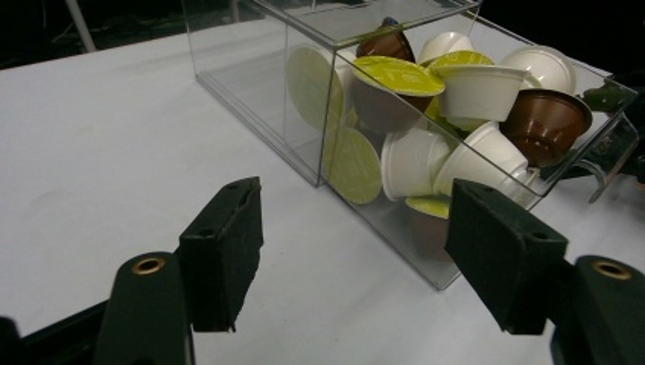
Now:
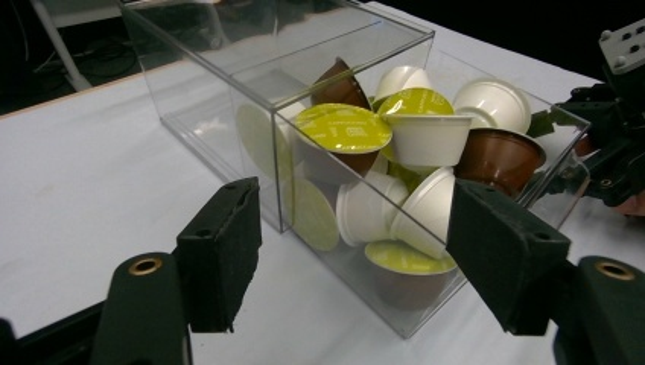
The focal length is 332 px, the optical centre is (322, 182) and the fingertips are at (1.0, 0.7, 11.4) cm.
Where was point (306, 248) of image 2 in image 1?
[341, 202]
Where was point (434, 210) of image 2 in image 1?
[481, 161]
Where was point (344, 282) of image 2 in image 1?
[379, 235]
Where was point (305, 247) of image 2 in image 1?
[340, 201]
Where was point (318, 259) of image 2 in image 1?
[354, 213]
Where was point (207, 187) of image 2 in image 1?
[242, 142]
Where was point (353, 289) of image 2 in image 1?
[386, 245]
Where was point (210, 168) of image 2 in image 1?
[246, 124]
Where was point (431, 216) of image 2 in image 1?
[478, 166]
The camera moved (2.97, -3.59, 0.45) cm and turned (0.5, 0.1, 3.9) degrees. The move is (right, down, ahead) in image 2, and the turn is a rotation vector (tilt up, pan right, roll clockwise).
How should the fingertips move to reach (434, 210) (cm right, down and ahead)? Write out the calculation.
Match in image 1: (481, 161)
Lens distortion: small
With the camera's turn undone = (481, 161) rotated by (-0.5, -0.1, -3.9) degrees = (478, 153)
Shift in y = 153 - 210 = -57 px
Pixels from centre = 153 - 182 = -29 px
Depth = (focal length · move down - pixels from centre · move ahead) / shift = (332 · (-3.59) - (-29) · 0.45) / (-57) = (-1191.88 - (-13.05)) / (-57) = -1178.83 / (-57) = 20.7 cm
Right of the camera = (x - centre x) · depth / focal length = (434 - 322) · 20.7 / 332 = 7.0 cm
Down from the camera = (y - centre y) · depth / focal length = (210 - 182) · 20.7 / 332 = 1.7 cm
From the fingertips = (right, down, depth) - fingertips = (7.0, 1.7, 20.7) - (1.0, 0.7, 11.4) = (6.0, 1.0, 9.3) cm
Would closing now pinch that exact spot? no
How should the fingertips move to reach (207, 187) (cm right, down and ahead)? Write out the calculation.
Match in image 1: (242, 142)
Lens distortion: small
With the camera's turn undone = (242, 142) rotated by (-0.5, -0.1, -3.9) degrees = (239, 150)
Shift in y = 150 - 187 = -37 px
Pixels from centre = 150 - 182 = -32 px
Depth = (focal length · move down - pixels from centre · move ahead) / shift = (332 · (-3.59) - (-32) · 0.45) / (-37) = (-1191.88 - (-14.4)) / (-37) = -1177.48 / (-37) = 31.8 cm
Right of the camera = (x - centre x) · depth / focal length = (207 - 322) · 31.8 / 332 = -11.0 cm
Down from the camera = (y - centre y) · depth / focal length = (187 - 182) · 31.8 / 332 = 0.5 cm
From the fingertips = (right, down, depth) - fingertips = (-11.0, 0.5, 31.8) - (1.0, 0.7, 11.4) = (-12.0, -0.2, 20.4) cm
Would closing now pinch that exact spot? no
